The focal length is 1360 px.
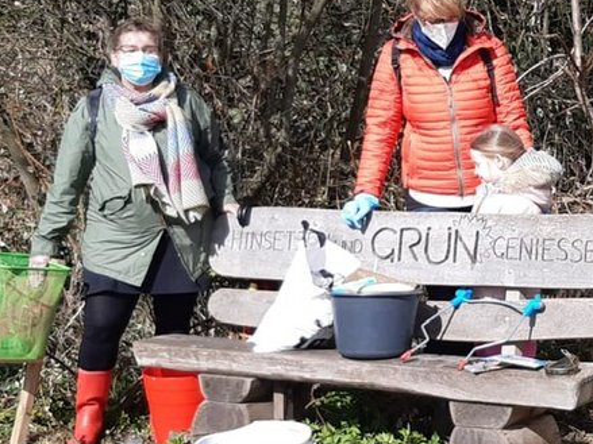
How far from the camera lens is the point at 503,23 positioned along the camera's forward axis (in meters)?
6.90

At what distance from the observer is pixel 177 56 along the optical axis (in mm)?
6014

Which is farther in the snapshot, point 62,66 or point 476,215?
point 62,66

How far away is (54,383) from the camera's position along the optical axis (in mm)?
6054

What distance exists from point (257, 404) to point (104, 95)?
1.33m

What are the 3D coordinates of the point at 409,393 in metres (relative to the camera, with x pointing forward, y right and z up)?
(4.85, 0.41, -0.61)

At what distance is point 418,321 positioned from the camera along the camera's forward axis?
5202 mm

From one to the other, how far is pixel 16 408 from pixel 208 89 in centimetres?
158

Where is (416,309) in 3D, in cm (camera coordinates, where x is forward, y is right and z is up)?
(505, 45, -33)

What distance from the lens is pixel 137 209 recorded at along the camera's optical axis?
542cm

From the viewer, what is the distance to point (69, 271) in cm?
565

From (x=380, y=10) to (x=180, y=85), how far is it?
1.34 meters

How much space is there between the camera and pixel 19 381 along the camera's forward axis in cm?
621

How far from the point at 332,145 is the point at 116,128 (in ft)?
4.67

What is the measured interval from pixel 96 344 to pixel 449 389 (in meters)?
1.54

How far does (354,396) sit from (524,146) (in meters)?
1.41

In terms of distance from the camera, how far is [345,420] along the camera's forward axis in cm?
567

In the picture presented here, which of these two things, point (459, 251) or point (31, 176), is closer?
point (459, 251)

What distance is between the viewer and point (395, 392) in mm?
4912

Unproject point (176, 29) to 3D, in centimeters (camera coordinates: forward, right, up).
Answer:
(595, -51, 83)

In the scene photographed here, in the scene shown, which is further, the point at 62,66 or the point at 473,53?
the point at 62,66
